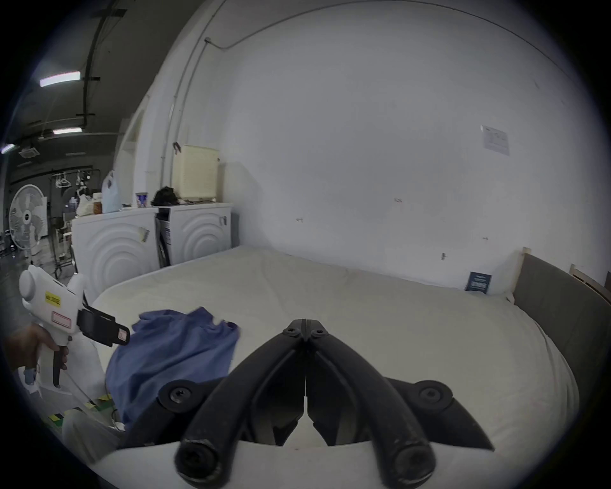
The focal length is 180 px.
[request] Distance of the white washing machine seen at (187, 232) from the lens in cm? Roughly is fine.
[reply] Approximately 108cm.
